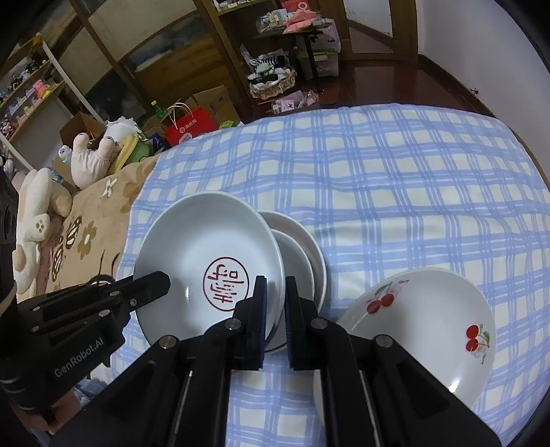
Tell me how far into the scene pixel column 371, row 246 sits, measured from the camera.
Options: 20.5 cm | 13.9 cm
20.5 cm
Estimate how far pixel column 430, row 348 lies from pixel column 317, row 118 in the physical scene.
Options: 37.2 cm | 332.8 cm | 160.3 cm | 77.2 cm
37.2 cm
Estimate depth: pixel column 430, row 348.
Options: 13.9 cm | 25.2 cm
13.9 cm
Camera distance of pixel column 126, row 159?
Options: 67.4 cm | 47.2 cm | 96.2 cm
67.4 cm
